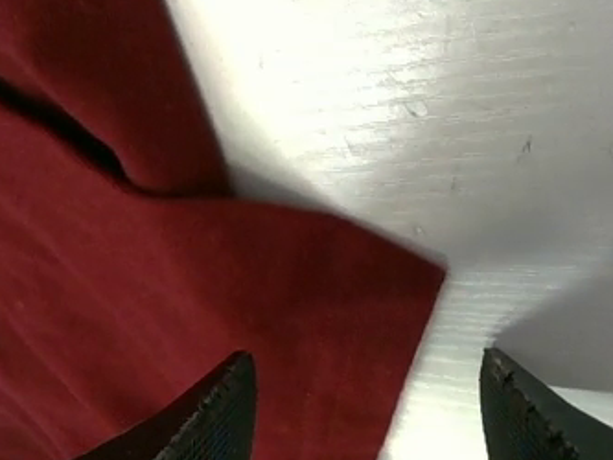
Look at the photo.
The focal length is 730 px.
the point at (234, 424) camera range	12.3 cm
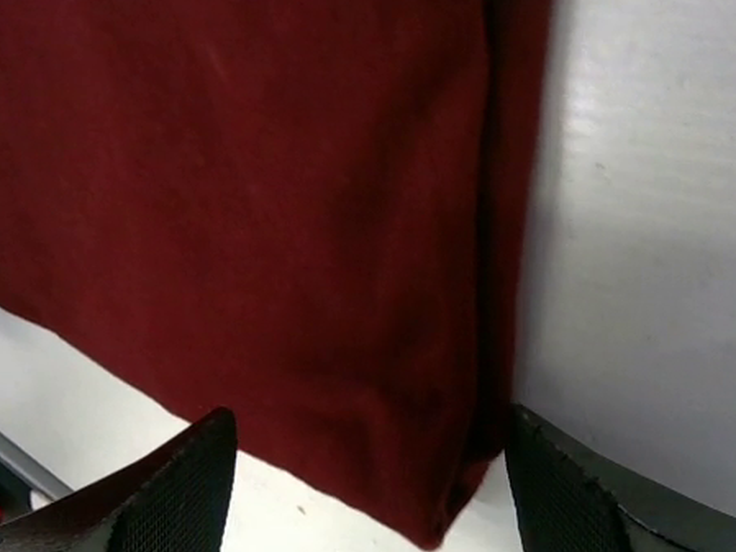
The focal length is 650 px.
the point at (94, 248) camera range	21.8 cm
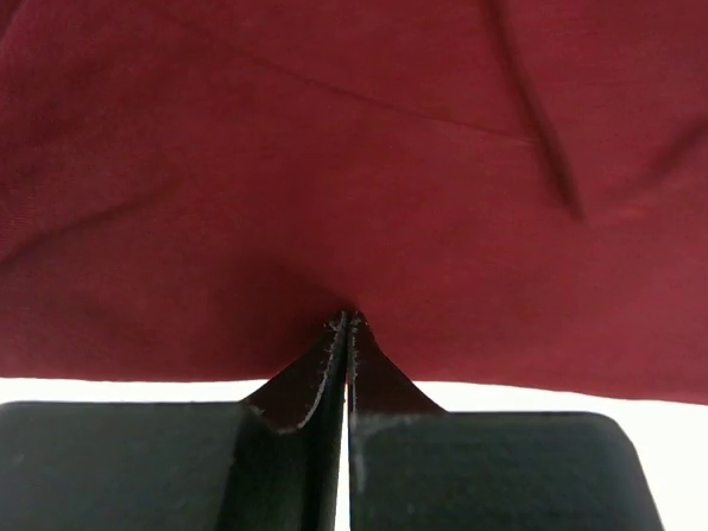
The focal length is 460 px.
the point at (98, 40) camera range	10.8 cm
